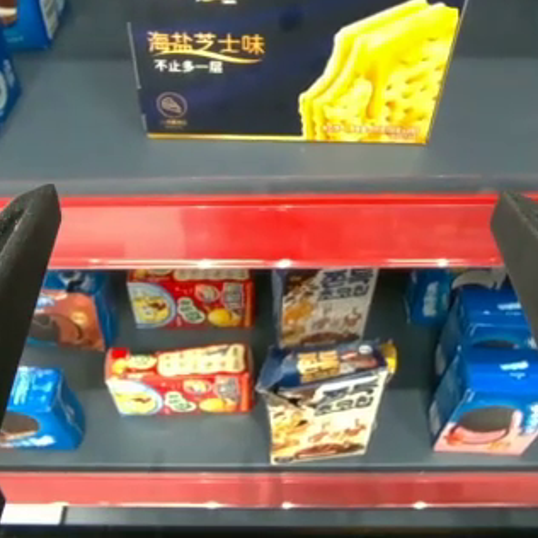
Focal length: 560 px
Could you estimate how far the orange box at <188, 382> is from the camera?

The orange box at <188, 382> sits about 24.0 in away.

